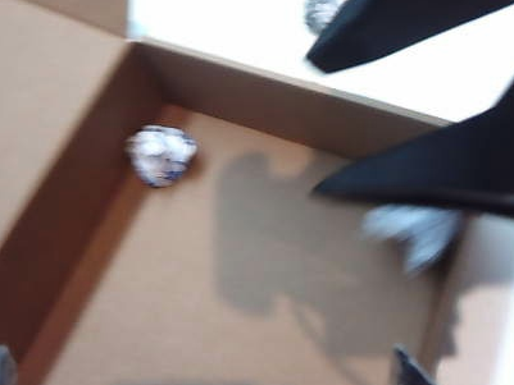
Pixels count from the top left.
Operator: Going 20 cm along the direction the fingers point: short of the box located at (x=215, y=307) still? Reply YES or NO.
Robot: NO
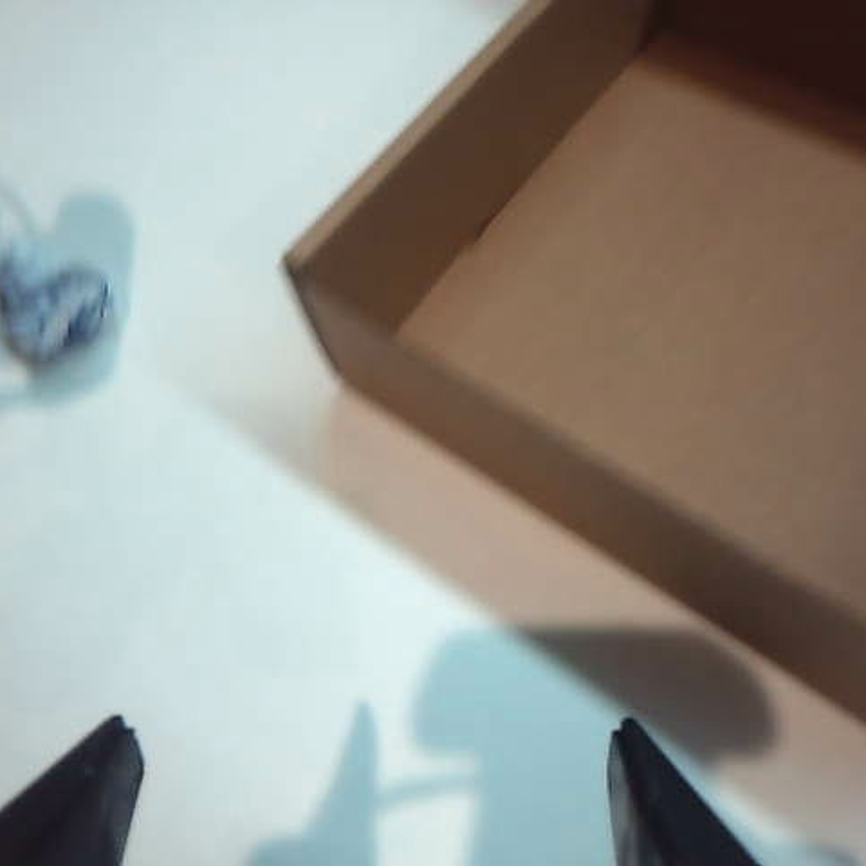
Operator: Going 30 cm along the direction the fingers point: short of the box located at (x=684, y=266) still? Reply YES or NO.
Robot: NO
